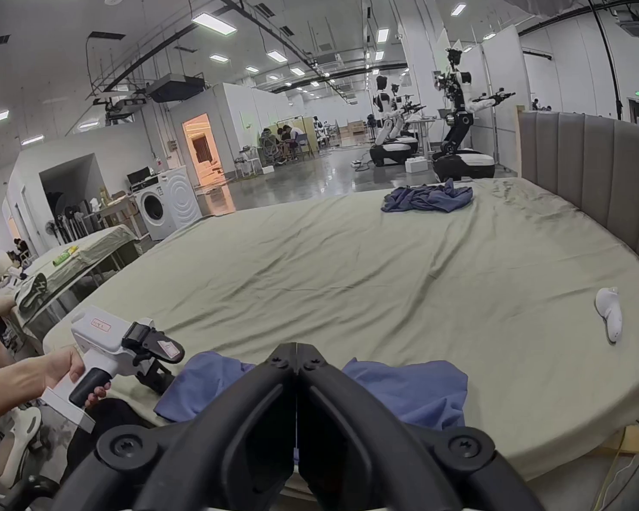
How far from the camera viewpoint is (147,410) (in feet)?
0.959

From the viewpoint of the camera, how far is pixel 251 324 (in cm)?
46.8

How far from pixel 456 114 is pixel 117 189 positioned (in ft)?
25.828

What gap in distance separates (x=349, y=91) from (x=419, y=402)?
805.8cm

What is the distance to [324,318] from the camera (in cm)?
45.3

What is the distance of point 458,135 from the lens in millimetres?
2177

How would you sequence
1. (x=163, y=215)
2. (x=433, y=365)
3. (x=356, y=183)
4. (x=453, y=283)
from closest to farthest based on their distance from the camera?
1. (x=433, y=365)
2. (x=453, y=283)
3. (x=163, y=215)
4. (x=356, y=183)

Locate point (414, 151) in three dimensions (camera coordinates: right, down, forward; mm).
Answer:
(1709, -1810, 3916)

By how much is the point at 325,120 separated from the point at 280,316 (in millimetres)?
7623

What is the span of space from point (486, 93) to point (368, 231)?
3.407 meters

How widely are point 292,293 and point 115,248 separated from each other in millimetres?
1747

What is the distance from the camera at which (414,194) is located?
86.9cm

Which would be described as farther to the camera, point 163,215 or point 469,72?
point 163,215

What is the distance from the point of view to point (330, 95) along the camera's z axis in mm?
6549

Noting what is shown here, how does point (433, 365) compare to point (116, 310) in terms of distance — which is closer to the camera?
point (433, 365)

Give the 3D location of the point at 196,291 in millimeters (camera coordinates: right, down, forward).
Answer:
(-339, 103, 622)

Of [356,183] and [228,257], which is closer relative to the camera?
[228,257]

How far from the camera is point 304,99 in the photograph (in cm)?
667.2

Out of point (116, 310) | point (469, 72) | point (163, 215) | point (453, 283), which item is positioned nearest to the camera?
point (453, 283)

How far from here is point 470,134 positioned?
133.68 inches

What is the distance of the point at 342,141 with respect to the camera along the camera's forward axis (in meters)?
6.745

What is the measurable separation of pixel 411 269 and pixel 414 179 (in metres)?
2.755

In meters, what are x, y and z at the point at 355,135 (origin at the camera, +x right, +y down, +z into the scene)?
(1.119, -3.528, 6.657)
